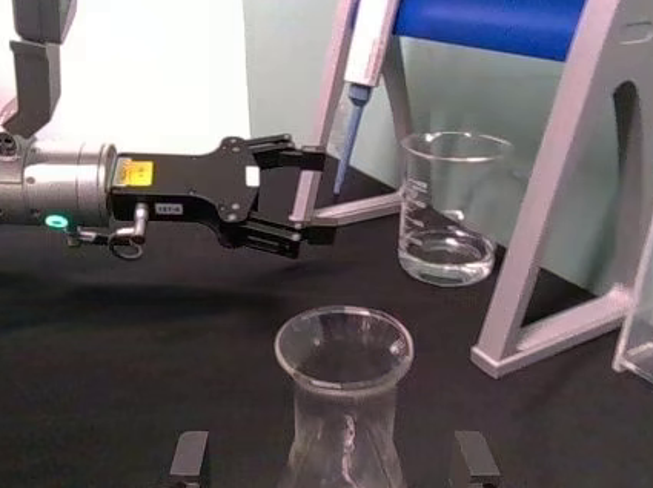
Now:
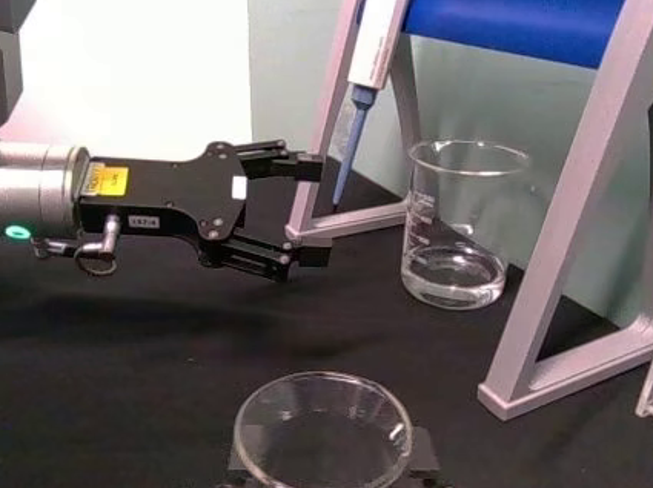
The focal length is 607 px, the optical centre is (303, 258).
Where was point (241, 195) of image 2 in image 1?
[255, 183]
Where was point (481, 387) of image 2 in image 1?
[474, 349]
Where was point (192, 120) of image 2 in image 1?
[193, 123]
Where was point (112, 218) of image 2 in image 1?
[141, 206]
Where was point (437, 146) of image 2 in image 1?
[427, 137]
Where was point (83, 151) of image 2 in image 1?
[112, 147]
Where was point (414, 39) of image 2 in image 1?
[403, 40]
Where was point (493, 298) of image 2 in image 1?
[484, 275]
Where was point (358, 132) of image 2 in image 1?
[355, 128]
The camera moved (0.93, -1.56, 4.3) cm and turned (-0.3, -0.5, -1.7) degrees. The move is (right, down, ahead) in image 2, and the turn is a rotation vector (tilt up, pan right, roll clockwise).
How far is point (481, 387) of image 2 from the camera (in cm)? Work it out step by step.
Match in image 1: (474, 349)
Lens distortion: small
Without the rotation = (474, 349) rotated by (0.3, 0.5, 1.7) degrees = (477, 351)
Disparity in y = 351 - 387 = -36 px
Pixels from centre = 351 - 258 = 93 px
Depth = (focal length · move down - pixels from centre · move ahead) / disparity = (607 · (-1.56) - 93 · 4.3) / (-36) = (-946.92 - 399.9) / (-36) = -1346.82 / (-36) = 37.4 cm
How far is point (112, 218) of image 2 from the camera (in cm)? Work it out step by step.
Match in image 1: (141, 206)
Lens distortion: small
Without the rotation = (141, 206) rotated by (0.3, 0.5, 1.7) degrees = (148, 198)
Disparity in x = 148 - 112 = 36 px
Pixels from centre = 148 - 303 = -155 px
Depth = (focal length · move right - pixels from centre · move ahead) / disparity = (607 · 0.93 - (-155) · 4.3) / 36 = (564.51 - (-666.5)) / 36 = 1231.01 / 36 = 34.2 cm
